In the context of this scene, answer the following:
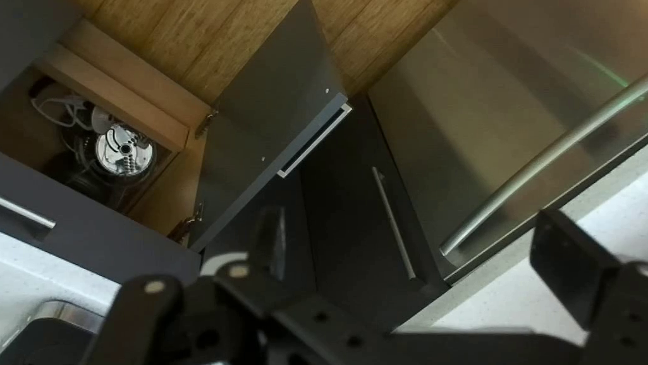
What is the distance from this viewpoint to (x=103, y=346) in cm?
8.9

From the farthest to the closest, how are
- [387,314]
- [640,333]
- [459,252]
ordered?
[387,314], [459,252], [640,333]

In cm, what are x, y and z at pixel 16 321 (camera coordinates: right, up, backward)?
(-41.5, -18.7, -62.4)

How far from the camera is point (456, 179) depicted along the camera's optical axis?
84.3cm

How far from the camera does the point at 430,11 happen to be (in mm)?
1376

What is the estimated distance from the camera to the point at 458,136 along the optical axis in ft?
3.002

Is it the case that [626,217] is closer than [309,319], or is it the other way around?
[309,319]

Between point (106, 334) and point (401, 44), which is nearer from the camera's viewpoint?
point (106, 334)

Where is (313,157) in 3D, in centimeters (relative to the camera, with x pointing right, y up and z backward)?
(-3.2, 7.7, -139.9)

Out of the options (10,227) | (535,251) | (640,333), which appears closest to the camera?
(640,333)

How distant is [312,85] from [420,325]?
0.428 metres

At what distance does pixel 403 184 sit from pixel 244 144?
0.335 metres

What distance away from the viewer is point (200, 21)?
130.4 centimetres

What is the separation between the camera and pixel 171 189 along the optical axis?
3.823 feet

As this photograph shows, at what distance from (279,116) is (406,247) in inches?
13.02

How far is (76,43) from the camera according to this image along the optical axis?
1.177m

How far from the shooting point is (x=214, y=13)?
1.296 m

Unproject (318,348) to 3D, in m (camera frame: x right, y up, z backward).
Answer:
(-0.001, -0.030, -0.083)

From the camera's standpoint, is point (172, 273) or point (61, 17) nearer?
point (172, 273)

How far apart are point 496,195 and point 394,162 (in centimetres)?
36.2

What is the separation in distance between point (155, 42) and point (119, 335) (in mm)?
1375

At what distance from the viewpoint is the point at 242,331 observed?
11.6 centimetres

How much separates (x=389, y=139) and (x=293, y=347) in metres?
1.053
